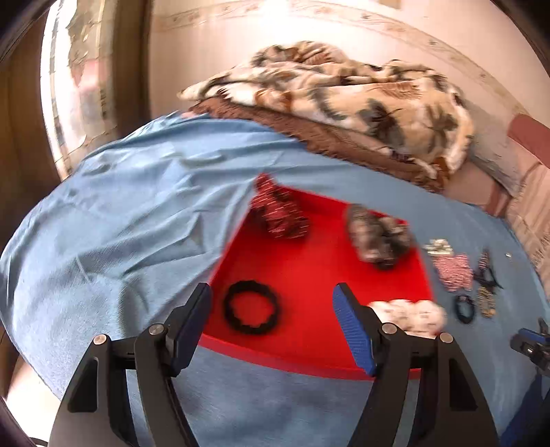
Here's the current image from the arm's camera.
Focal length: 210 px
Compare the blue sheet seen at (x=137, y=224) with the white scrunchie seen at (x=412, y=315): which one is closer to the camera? the white scrunchie
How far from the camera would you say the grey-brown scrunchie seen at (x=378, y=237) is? 0.238 meters
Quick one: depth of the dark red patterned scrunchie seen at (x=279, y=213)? 0.235 meters
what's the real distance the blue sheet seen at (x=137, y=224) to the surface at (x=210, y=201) 0.116 meters
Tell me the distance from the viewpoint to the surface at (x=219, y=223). 0.278 meters
